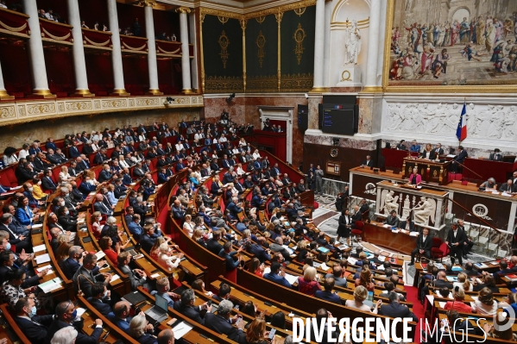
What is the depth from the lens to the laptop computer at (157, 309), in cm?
395.1
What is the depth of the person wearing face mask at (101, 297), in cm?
389.6
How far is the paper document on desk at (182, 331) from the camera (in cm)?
371.1
